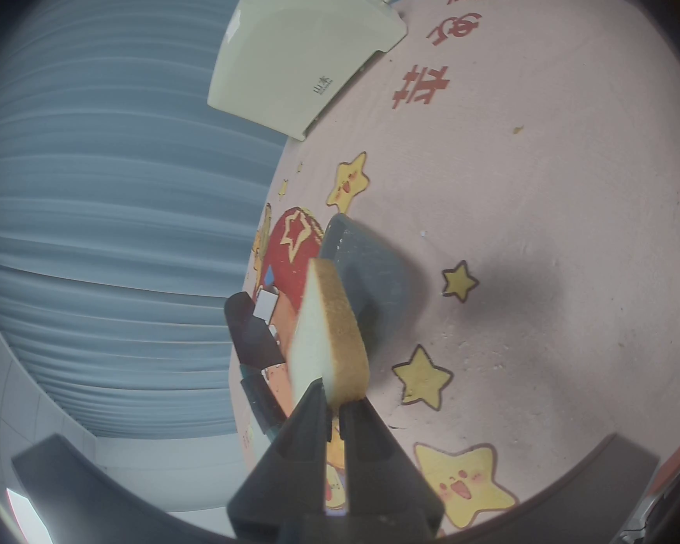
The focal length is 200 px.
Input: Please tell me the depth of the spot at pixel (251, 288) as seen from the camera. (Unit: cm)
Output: 44.8
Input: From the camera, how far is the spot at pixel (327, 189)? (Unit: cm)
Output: 20.9
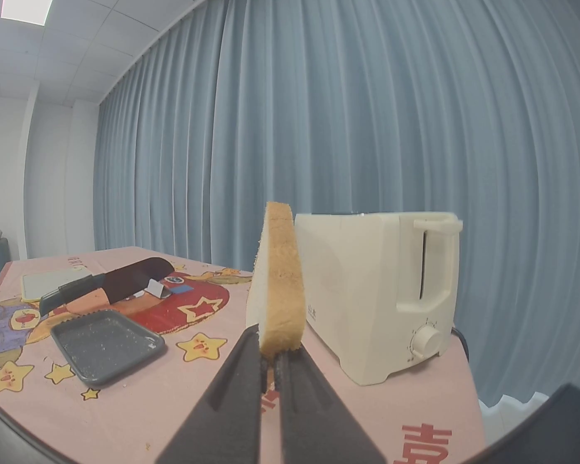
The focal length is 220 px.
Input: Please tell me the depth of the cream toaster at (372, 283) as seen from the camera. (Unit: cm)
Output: 17.2
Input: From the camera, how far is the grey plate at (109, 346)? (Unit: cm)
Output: 19.0
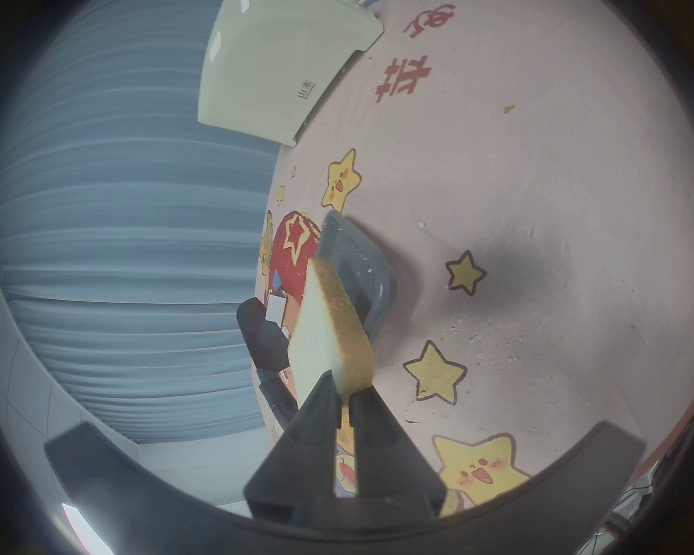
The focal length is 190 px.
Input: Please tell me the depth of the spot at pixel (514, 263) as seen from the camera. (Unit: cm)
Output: 6.1
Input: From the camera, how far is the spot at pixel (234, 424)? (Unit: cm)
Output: 202.2
